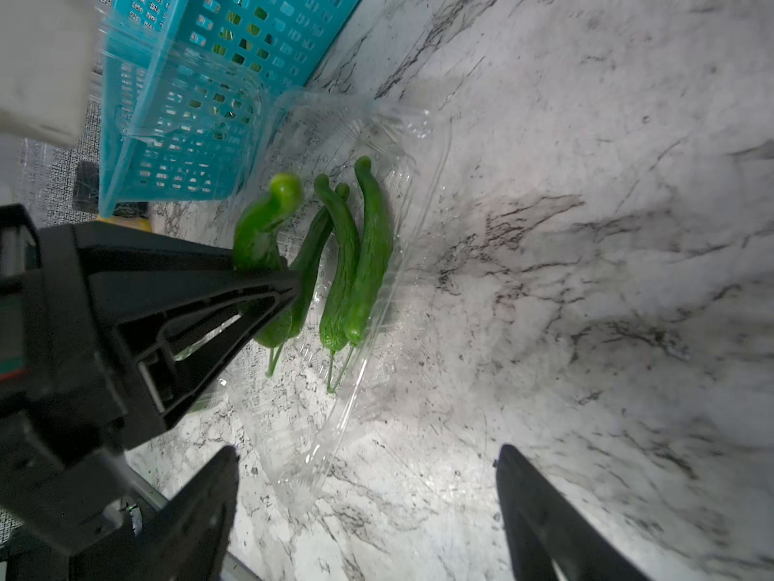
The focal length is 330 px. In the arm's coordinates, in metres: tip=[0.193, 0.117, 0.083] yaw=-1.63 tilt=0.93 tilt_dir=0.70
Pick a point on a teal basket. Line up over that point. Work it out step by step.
Teal basket: at (200, 59)
Spot straight below the gripper: (478, 422)
Offset right in the picture ≈ -0.138 m
Offset up in the picture ≈ 0.199 m
Picture right, in the arm's axes = (cos(yaw), sin(yaw)) = (cos(-1.63), sin(-1.63)) = (-0.059, -0.998)
Picture up, in the arm's axes = (-sin(yaw), cos(yaw)) = (0.998, -0.059)
Move = offset right × picture right + offset up × picture up = -0.138 × (-0.059, -0.998) + 0.199 × (0.998, -0.059) = (0.207, 0.126) m
Target = tip + move = (0.193, 0.117) + (0.207, 0.126) = (0.400, 0.243) m
Distance to move = √(0.207² + 0.126²) = 0.242 m
Lined up before moving (within 0.02 m)? 0.242 ≥ 0.02, so no
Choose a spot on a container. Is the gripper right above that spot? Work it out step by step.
Container: at (322, 129)
Spot straight below the gripper: (478, 422)
Offset right in the picture ≈ -0.115 m
Offset up in the picture ≈ 0.184 m
Picture right, in the arm's axes = (cos(yaw), sin(yaw)) = (cos(-1.63), sin(-1.63)) = (-0.059, -0.998)
Picture up, in the arm's axes = (-sin(yaw), cos(yaw)) = (0.998, -0.059)
Move = offset right × picture right + offset up × picture up = -0.115 × (-0.059, -0.998) + 0.184 × (0.998, -0.059) = (0.190, 0.104) m
Target = tip + move = (0.193, 0.117) + (0.190, 0.104) = (0.383, 0.221) m
Distance to move = √(0.190² + 0.104²) = 0.217 m
Lined up (within 0.02 m)? 0.217 ≥ 0.02, so no
